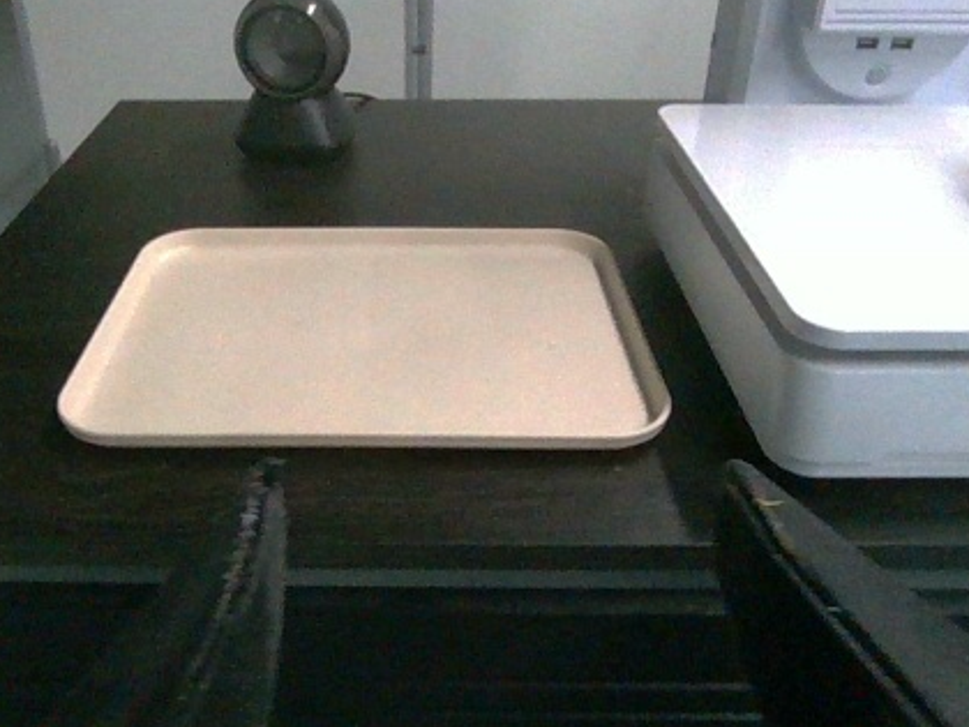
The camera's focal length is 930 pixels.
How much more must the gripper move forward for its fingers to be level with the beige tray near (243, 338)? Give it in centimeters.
about 37.0 centimeters
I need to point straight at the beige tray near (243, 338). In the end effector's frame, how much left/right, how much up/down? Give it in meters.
left by 0.104 meters, then down by 0.214 meters
